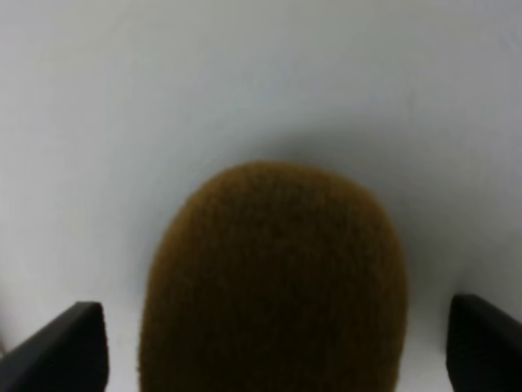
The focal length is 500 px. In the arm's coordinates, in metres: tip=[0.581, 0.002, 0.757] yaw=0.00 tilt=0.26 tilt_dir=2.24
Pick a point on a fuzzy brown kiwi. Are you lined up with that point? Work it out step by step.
Fuzzy brown kiwi: at (278, 289)
Where the gripper would land: (273, 321)
Error right in the picture: about 0.002 m
Error up in the picture: about 0.013 m
Picture right, in the arm's axes = (cos(yaw), sin(yaw)) = (cos(0.00), sin(0.00)) = (1.000, 0.000)
Picture up, in the arm's axes = (-sin(yaw), cos(yaw)) = (0.000, 1.000)
Move = error right * picture right + error up * picture up = 0.002 * (1.000, 0.000) + 0.013 * (0.000, 1.000) = (0.002, 0.013) m
Goal = tip + move = (0.581, 0.002) + (0.002, 0.013) = (0.583, 0.015) m
Length of the move = sqrt(0.002^2 + 0.013^2) = 0.013 m
Lined up (within 0.02 m)? 0.013 < 0.02, so yes
